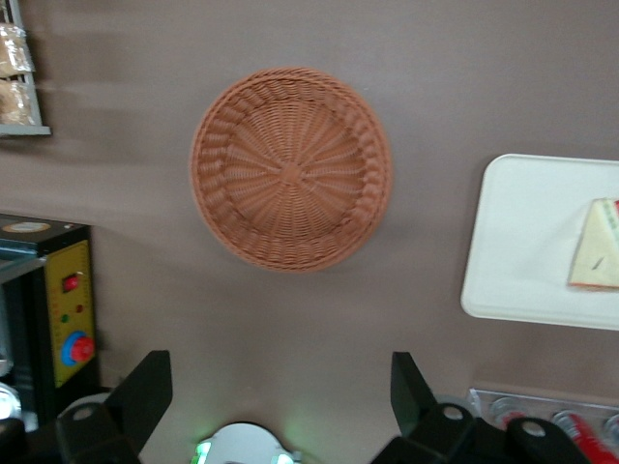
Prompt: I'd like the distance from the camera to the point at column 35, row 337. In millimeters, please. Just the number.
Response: 566

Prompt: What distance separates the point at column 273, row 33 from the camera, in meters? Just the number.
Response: 0.542

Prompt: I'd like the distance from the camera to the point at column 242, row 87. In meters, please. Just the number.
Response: 0.510

